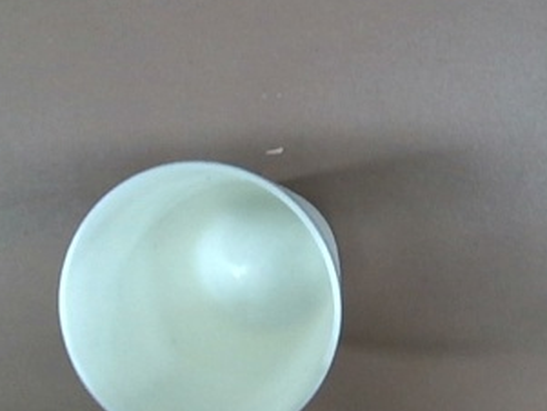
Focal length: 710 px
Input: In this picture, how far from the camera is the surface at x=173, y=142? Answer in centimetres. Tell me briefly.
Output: 27.3 cm or so.
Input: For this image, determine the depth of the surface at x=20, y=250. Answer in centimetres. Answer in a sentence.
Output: I'd say 28.8 cm.
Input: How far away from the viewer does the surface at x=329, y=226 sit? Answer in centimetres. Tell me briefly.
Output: Roughly 25.9 cm.
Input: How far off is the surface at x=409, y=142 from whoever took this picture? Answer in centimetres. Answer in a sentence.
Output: It's about 25.4 cm away.
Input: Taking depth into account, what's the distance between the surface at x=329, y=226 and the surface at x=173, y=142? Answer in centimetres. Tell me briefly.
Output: Close to 6.8 cm.
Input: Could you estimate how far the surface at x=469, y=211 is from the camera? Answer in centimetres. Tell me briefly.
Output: Estimated at 25.1 cm.
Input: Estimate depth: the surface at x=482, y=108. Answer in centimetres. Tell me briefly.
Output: Roughly 24.8 cm from the viewpoint.
